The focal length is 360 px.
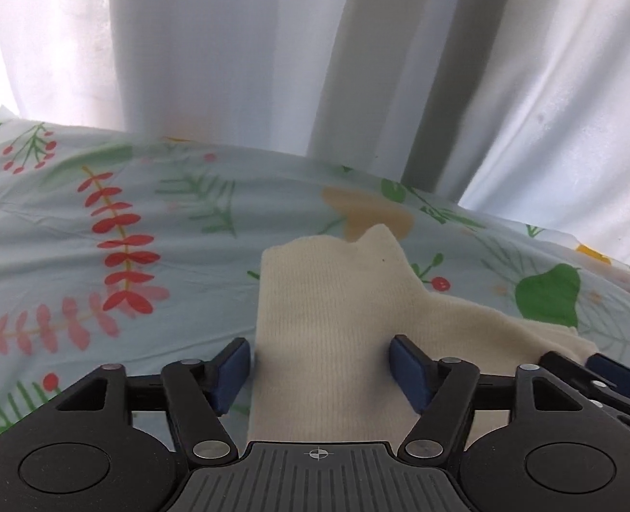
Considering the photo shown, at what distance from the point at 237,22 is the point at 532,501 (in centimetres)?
29.4

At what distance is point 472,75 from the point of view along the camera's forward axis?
226mm

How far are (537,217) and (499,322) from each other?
0.719 feet

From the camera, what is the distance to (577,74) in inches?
7.67

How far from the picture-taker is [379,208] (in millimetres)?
245

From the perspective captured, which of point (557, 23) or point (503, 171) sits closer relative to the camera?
point (557, 23)

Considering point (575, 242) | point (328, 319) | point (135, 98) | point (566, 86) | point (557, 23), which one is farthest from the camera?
point (575, 242)

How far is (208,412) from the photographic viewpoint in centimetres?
7.4

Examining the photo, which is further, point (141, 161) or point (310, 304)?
point (141, 161)

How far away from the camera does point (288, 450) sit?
0.061 meters

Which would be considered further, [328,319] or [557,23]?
[557,23]

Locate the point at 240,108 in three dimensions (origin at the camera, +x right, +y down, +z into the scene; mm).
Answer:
(-61, -121, 274)

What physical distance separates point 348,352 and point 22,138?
0.343 meters

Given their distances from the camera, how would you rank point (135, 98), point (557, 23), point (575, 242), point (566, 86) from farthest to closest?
point (575, 242) > point (135, 98) > point (566, 86) > point (557, 23)

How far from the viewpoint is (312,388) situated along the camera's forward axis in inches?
4.75

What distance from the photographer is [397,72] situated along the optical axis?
228mm

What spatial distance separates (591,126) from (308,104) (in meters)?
0.239

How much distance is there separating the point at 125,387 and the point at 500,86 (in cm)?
29.0

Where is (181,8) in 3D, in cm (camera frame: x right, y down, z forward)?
(-9.9, -18.4, 20.9)

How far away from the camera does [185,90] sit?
0.854 feet

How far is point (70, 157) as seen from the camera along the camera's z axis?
234mm

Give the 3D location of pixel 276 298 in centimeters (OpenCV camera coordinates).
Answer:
(-1.7, 1.8, 15.5)

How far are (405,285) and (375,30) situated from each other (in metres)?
0.168
